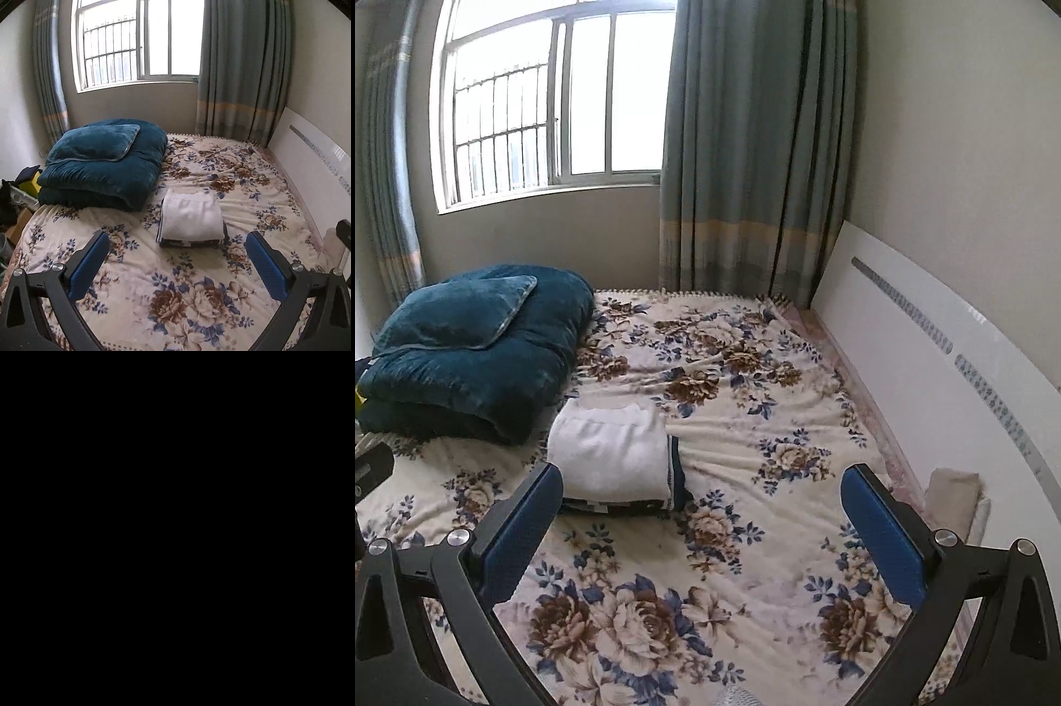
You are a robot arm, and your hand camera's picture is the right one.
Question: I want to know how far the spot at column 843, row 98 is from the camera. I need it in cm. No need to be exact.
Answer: I'd estimate 116 centimeters.

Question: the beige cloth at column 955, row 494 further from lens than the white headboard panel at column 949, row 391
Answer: no

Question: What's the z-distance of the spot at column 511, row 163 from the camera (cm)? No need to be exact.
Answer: About 150 centimeters.

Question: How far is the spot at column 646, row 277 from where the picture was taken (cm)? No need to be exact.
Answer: 175 centimeters.

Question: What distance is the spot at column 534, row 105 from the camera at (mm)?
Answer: About 1316 millimeters.

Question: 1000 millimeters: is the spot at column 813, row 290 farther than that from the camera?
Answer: yes

